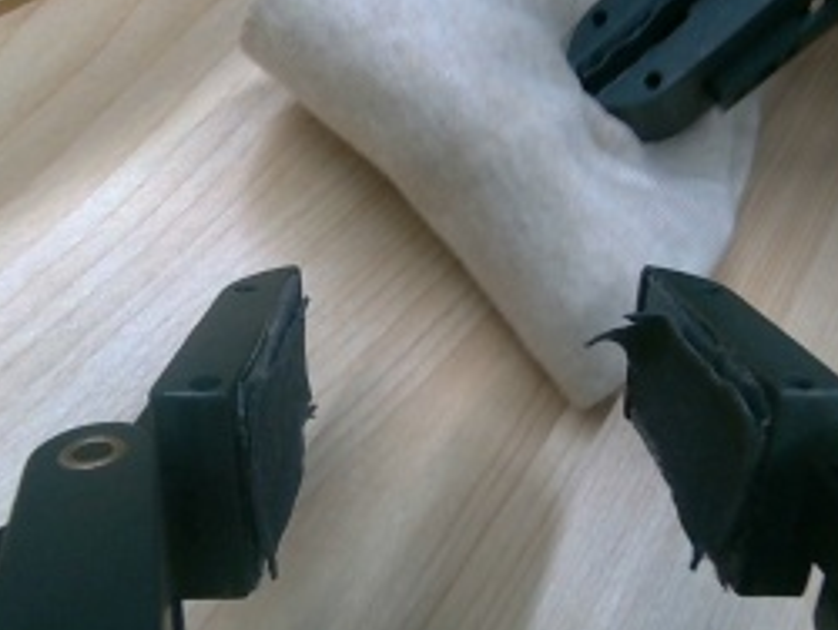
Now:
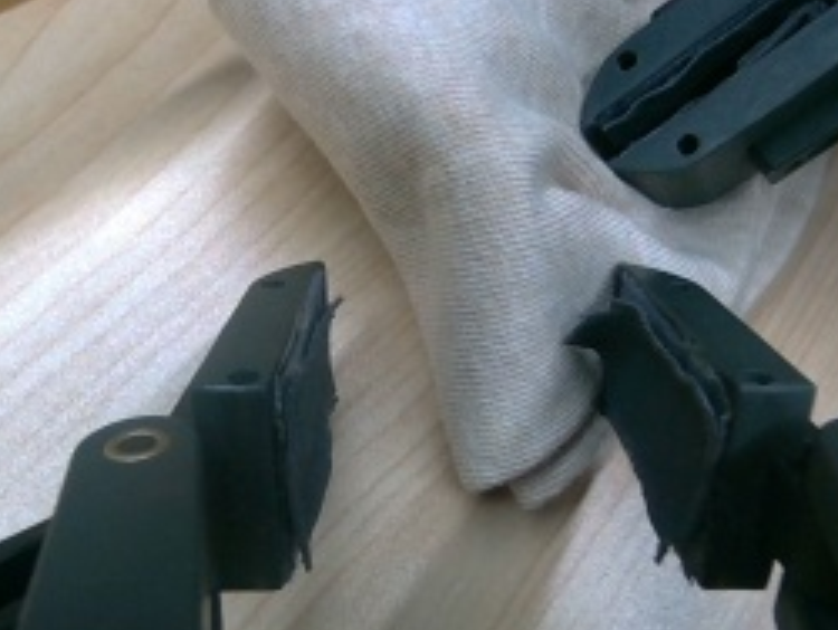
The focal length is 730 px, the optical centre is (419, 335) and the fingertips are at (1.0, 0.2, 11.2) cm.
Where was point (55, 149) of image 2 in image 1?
[20, 151]
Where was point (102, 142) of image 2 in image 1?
[63, 144]
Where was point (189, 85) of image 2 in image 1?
[141, 92]
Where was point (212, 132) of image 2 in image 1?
[163, 132]
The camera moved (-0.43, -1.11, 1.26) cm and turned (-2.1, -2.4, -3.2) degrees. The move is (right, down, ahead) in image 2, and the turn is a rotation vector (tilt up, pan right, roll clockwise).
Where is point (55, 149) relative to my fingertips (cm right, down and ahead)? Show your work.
Match in image 1: (20, 151)
Lens distortion: small
Without the rotation = (20, 151) rotated by (2.1, 2.4, 3.2) degrees = (66, 106)
Shift in y = 106 - 149 = -43 px
Pixels from centre = 106 - 335 = -229 px
Depth = (focal length * move down - pixels from centre * move ahead) / shift = (730 * (-1.11) - (-229) * 1.26) / (-43) = (-810.3 - (-288.54)) / (-43) = -521.76 / (-43) = 12.1 cm
Right of the camera = (x - centre x) * depth / focal length = (55 - 419) * 12.1 / 730 = -6.0 cm
Down from the camera = (y - centre y) * depth / focal length = (149 - 335) * 12.1 / 730 = -3.1 cm
From the fingertips = (right, down, depth) - fingertips = (-6.0, -3.1, 12.1) - (1.0, 0.2, 11.2) = (-7.0, -3.3, 0.9) cm
Between the fingers? no
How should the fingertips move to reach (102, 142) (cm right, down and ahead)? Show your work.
Match in image 1: (63, 144)
Lens distortion: small
Without the rotation = (63, 144) rotated by (2.1, 2.4, 3.2) degrees = (108, 100)
Shift in y = 100 - 142 = -42 px
Pixels from centre = 100 - 335 = -235 px
Depth = (focal length * move down - pixels from centre * move ahead) / shift = (730 * (-1.11) - (-235) * 1.26) / (-42) = (-810.3 - (-296.1)) / (-42) = -514.2 / (-42) = 12.2 cm
Right of the camera = (x - centre x) * depth / focal length = (102 - 419) * 12.2 / 730 = -5.3 cm
Down from the camera = (y - centre y) * depth / focal length = (142 - 335) * 12.2 / 730 = -3.2 cm
From the fingertips = (right, down, depth) - fingertips = (-5.3, -3.2, 12.2) - (1.0, 0.2, 11.2) = (-6.3, -3.4, 1.0) cm
Between the fingers? no
